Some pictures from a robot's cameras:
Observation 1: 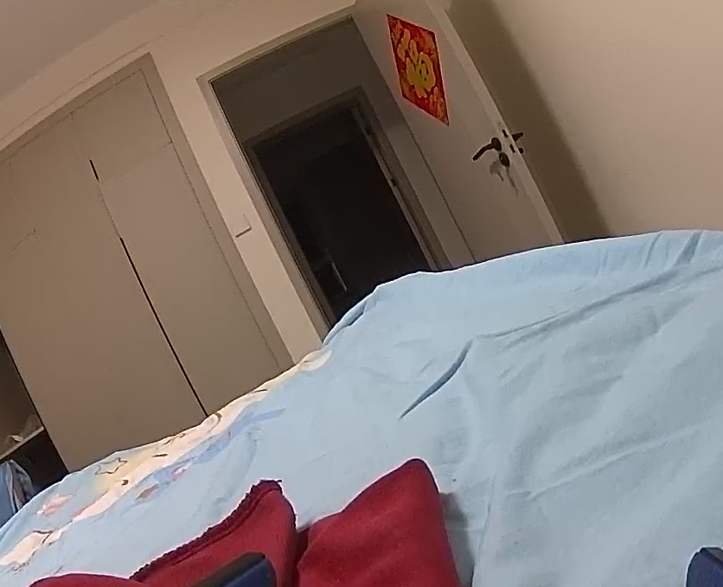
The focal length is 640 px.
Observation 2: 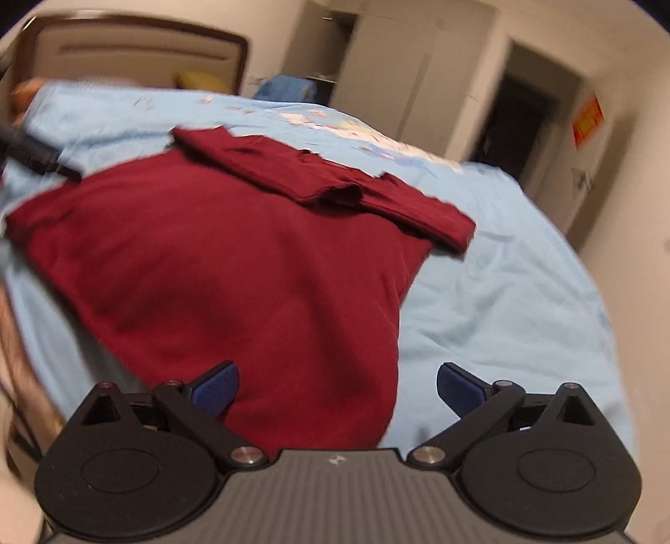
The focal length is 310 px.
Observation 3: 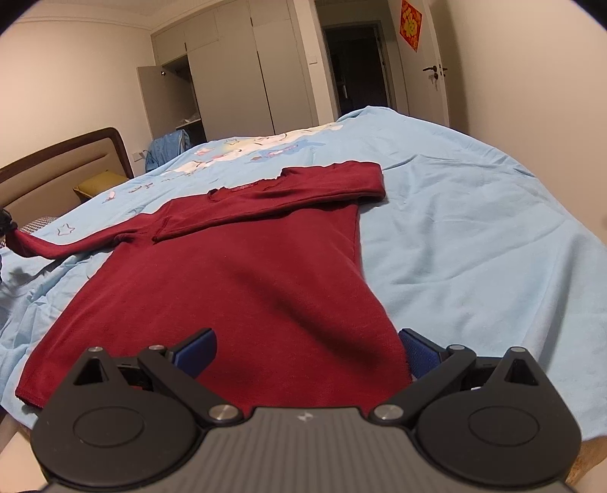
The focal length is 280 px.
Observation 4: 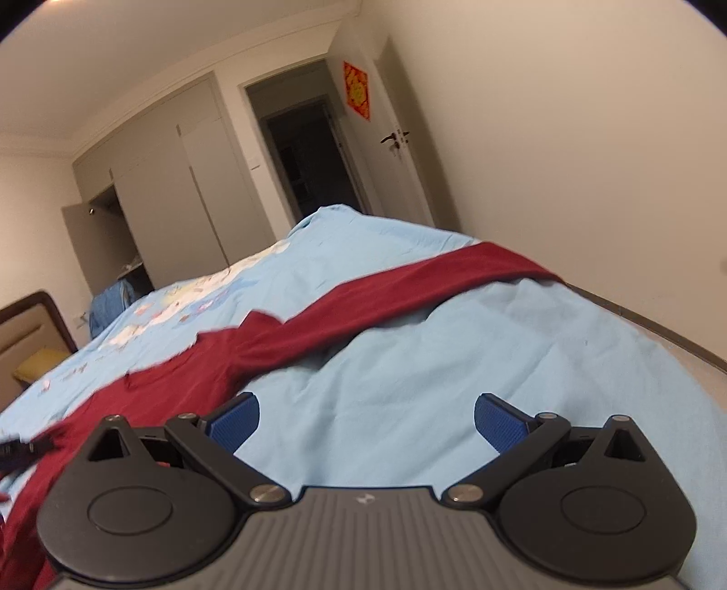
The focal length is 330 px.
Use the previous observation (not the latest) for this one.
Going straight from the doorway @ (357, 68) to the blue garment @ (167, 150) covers 10.1 feet.
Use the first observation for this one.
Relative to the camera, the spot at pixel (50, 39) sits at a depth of 9.1 feet.
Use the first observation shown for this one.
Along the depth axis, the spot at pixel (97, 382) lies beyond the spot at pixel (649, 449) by 8.9 feet.
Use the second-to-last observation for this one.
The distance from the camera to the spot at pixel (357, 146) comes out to 2.3 feet.
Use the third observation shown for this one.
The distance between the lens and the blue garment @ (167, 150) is 8.1 feet.
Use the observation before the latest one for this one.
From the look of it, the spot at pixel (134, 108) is 7.3 feet from the camera.
